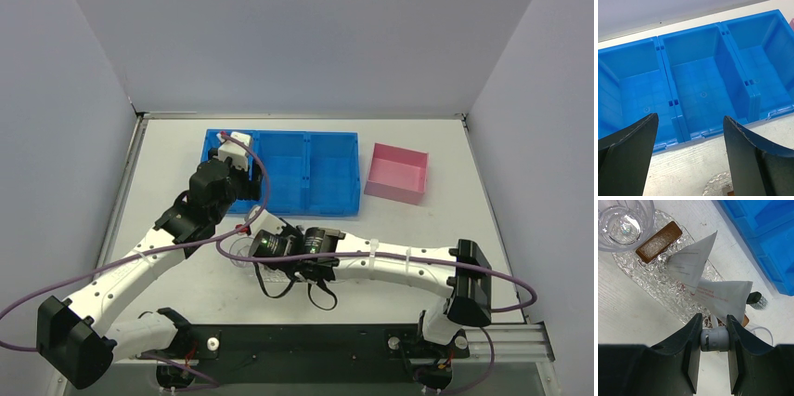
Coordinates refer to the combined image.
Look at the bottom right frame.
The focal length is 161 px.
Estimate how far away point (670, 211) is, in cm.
25.9
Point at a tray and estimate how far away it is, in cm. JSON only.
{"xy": [648, 281], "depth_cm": 26.5}
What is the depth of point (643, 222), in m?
0.242
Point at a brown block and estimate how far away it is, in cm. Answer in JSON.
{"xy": [658, 241], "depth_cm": 18.6}
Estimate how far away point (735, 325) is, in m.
0.110
